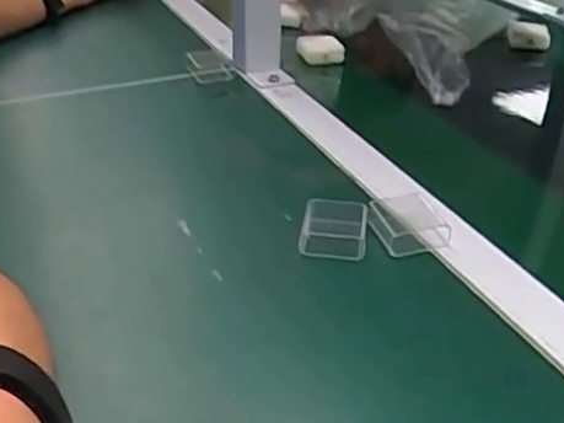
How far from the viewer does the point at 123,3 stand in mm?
1023

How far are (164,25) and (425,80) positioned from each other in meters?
0.67

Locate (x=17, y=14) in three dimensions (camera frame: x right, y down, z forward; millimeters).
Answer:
(-339, -253, 916)

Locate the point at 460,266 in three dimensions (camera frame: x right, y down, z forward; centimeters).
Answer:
(11.7, 3.6, 48.5)

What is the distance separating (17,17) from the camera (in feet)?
3.00

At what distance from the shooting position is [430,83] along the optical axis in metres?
1.50

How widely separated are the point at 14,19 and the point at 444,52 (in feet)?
2.92

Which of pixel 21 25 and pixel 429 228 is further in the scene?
pixel 21 25

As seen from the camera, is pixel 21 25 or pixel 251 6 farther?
pixel 21 25

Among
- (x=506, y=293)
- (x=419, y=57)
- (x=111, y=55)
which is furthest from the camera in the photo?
(x=419, y=57)

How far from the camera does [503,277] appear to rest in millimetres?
467

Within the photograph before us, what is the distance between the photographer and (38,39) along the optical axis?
901 mm

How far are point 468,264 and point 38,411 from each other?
31.7 cm

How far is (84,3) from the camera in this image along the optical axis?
3.468 ft

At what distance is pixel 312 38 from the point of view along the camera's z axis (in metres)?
0.82

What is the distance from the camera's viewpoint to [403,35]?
1420 mm

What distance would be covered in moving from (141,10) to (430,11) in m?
0.58

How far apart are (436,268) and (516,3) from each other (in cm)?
72.6

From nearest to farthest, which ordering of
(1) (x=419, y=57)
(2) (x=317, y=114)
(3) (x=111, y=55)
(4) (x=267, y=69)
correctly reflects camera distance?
(2) (x=317, y=114) < (4) (x=267, y=69) < (3) (x=111, y=55) < (1) (x=419, y=57)

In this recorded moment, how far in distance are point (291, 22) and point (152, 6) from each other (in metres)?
0.22

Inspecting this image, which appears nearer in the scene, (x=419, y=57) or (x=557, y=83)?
(x=557, y=83)

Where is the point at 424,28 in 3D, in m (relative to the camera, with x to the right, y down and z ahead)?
(0.275, -0.352, 1.415)

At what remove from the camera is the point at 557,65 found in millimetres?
842
